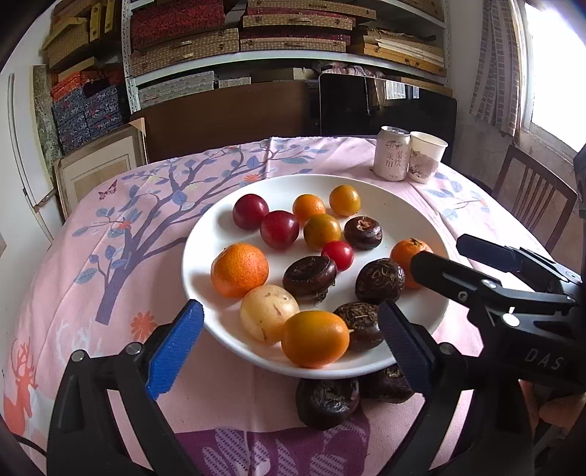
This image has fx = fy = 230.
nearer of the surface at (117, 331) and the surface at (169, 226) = surface at (117, 331)
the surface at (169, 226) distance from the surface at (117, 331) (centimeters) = 15.7
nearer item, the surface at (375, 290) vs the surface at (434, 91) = surface at (375, 290)
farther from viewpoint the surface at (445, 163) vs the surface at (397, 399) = surface at (445, 163)
